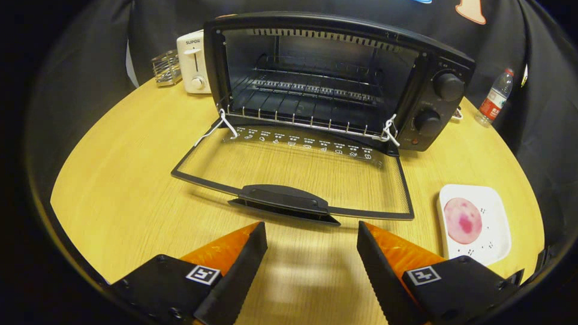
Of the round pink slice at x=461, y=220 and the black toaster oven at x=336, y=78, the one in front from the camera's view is the round pink slice.
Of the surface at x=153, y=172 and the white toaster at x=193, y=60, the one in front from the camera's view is the surface at x=153, y=172.
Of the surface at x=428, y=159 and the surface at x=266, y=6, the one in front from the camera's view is the surface at x=428, y=159.
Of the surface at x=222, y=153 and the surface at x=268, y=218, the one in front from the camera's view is the surface at x=268, y=218.
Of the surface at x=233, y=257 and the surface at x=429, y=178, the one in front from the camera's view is the surface at x=233, y=257.
